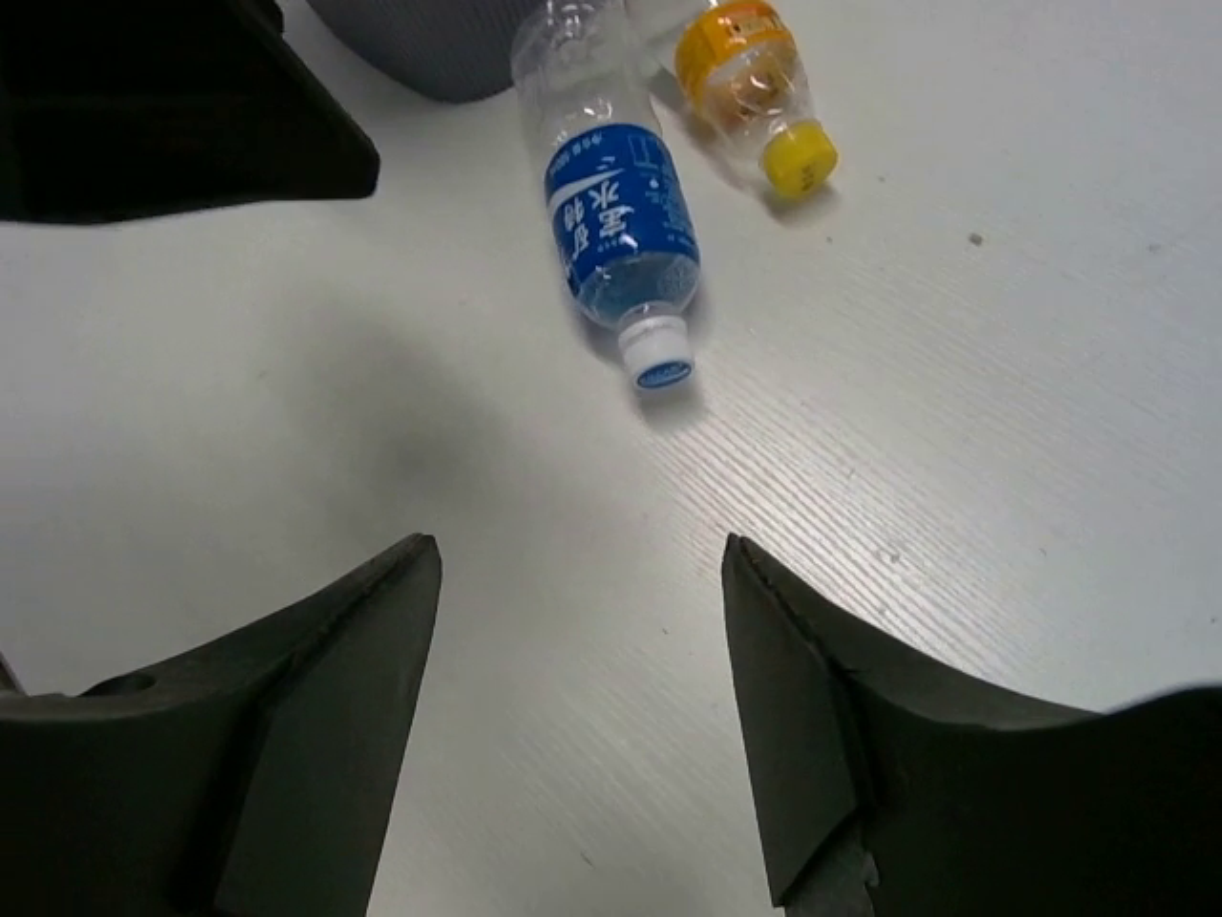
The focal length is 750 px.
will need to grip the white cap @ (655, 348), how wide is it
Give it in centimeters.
My estimate is 3.1cm.
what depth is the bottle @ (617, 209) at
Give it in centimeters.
Close to 32.6cm.
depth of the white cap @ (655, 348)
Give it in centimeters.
I'd say 33.6cm.
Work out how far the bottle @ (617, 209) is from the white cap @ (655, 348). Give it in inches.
Just about 2.5in.
